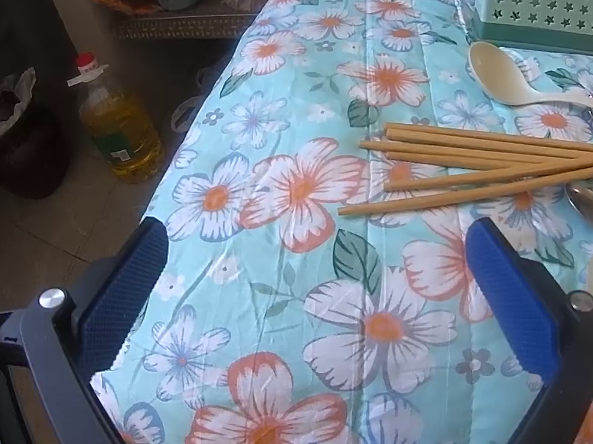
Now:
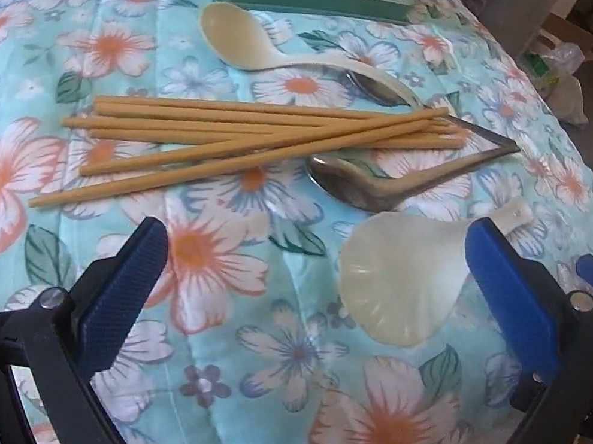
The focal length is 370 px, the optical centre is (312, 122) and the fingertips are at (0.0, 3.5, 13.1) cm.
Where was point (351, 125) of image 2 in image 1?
out of view
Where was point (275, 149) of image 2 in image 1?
[539, 176]
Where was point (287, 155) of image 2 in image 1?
[549, 182]
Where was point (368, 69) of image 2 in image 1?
out of view
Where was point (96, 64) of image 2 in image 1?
[379, 94]
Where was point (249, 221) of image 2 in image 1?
[521, 235]
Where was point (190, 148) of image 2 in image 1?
[475, 173]
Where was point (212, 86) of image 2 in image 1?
[483, 118]
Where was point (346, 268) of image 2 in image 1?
out of view
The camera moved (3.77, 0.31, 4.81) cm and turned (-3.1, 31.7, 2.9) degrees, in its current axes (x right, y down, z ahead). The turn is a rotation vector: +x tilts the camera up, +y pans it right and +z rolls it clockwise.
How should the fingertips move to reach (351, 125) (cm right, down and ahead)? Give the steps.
In image 1: out of view, so can't triangulate
Depth ≈ 21.6 cm
Right of the camera = (x - centre x) × depth / focal length = (351 - 312) × 21.6 / 370 = 2.3 cm
Down from the camera = (y - centre y) × depth / focal length = (125 - 122) × 21.6 / 370 = 0.2 cm
Offset = (right, down, depth) - fingertips = (2.3, 0.2, 21.6) - (0.0, 3.5, 13.1) = (2.3, -3.3, 8.5) cm
If I closed now, would that point be between the fingertips? no
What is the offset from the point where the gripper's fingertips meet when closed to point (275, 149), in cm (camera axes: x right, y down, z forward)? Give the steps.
In image 1: (539, 176)
Lens distortion: too large to triangulate
Depth ≈ 18.9 cm
Right of the camera = (x - centre x) × depth / focal length = (275 - 312) × 18.9 / 370 = -1.9 cm
Down from the camera = (y - centre y) × depth / focal length = (149 - 122) × 18.9 / 370 = 1.4 cm
Offset = (right, down, depth) - fingertips = (-1.9, 1.4, 18.9) - (0.0, 3.5, 13.1) = (-1.9, -2.1, 5.8) cm
If I closed now, would that point be between the fingertips? no
